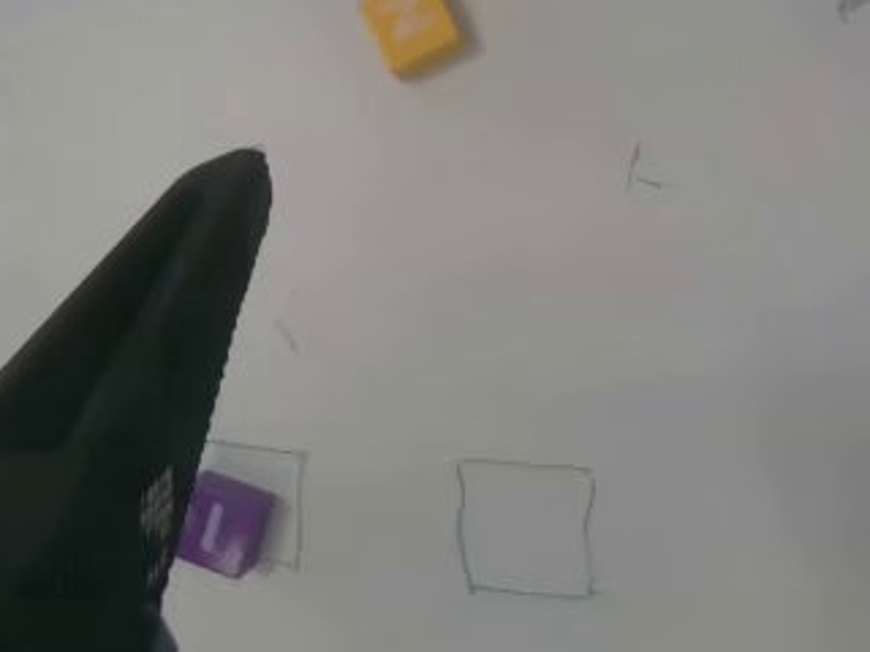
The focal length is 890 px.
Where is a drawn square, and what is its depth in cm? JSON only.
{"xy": [526, 503], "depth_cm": 32.3}
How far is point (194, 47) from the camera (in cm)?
34.8
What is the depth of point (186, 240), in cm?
10.1
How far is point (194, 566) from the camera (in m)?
0.335
